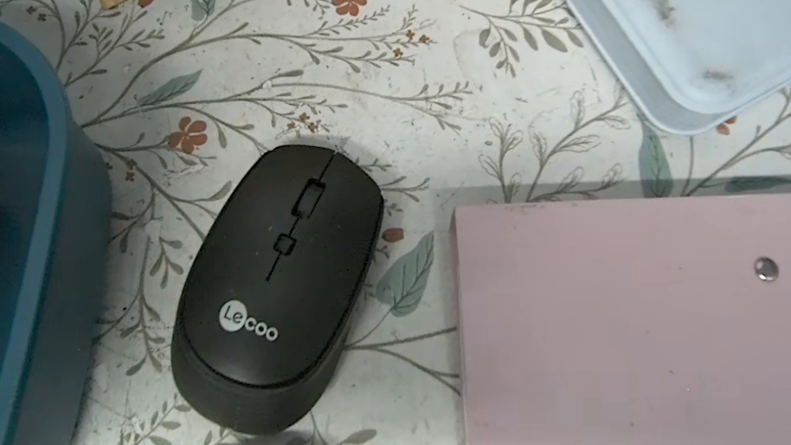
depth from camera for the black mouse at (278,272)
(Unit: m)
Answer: 0.198 meters
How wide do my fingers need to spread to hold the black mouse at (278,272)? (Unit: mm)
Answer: 56 millimeters
